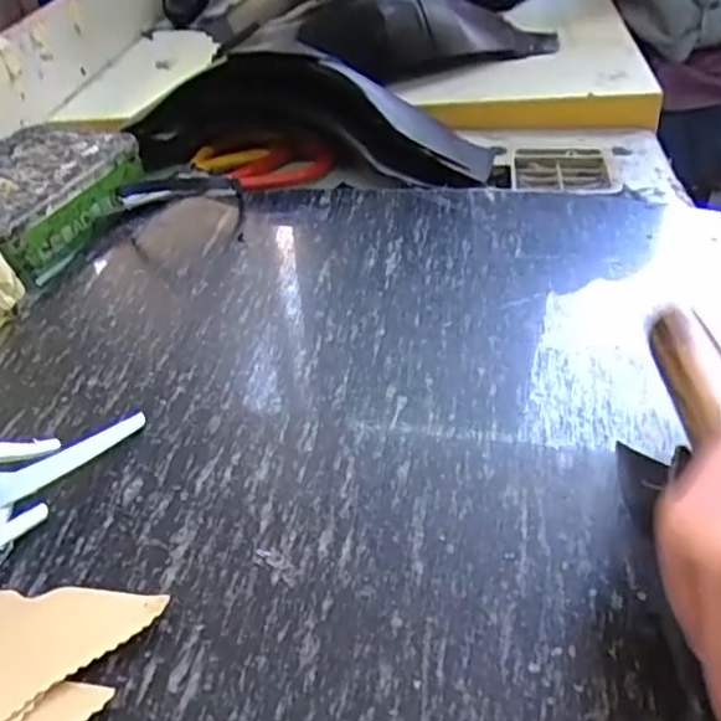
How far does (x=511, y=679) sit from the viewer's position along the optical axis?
0.724ft

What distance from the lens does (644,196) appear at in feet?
1.608

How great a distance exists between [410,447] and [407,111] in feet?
1.099

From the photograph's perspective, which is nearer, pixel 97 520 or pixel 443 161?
pixel 97 520

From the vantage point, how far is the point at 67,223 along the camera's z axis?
46.5 centimetres

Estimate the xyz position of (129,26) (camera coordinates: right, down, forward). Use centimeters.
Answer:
(-27.4, -39.7, 83.4)

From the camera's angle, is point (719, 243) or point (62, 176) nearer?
point (719, 243)

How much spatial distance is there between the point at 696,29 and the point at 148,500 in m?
0.965

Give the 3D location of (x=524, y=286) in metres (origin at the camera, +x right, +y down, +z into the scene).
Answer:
(0.090, -0.041, 0.385)

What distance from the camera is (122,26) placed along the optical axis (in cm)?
81.4

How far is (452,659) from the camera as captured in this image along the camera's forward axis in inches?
8.93

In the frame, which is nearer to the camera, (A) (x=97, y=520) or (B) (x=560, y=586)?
(B) (x=560, y=586)

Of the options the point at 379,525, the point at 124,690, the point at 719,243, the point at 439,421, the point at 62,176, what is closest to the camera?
the point at 124,690

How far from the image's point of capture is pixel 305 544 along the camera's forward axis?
0.264 m

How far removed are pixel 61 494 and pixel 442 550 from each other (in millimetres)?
158

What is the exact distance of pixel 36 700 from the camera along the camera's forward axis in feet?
0.727

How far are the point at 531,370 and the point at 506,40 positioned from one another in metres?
0.508

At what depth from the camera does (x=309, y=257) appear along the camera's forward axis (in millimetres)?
422

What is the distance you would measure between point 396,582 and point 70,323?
0.241 metres

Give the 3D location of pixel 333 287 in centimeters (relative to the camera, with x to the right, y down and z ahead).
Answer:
(-1.5, -4.2, 39.8)

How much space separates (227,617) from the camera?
0.243 m

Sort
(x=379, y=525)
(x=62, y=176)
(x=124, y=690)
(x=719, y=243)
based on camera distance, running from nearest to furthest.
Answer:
(x=124, y=690) → (x=379, y=525) → (x=719, y=243) → (x=62, y=176)

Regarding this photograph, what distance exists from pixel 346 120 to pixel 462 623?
388 mm
